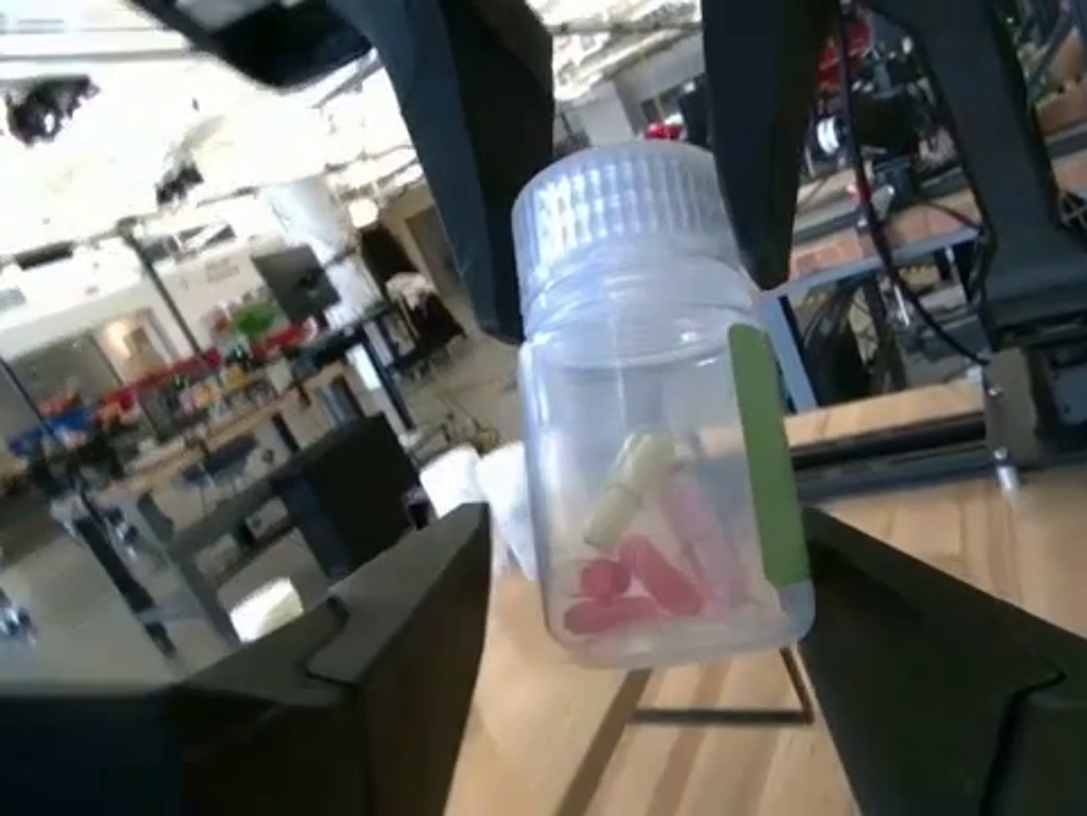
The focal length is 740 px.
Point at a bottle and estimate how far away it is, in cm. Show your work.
Pixel: (657, 456)
Edge pixels: (607, 148), (688, 663)
Apparent size = sqrt((688 - 607)^2 + (663 - 148)^2) = 521 px
Physical size: about 6.8 cm
Depth = focal length * physical size / apparent size = 740 * 6.8 / 521 = 9.7 cm
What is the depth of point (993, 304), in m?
0.503
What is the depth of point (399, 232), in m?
5.338
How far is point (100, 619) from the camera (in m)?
3.957
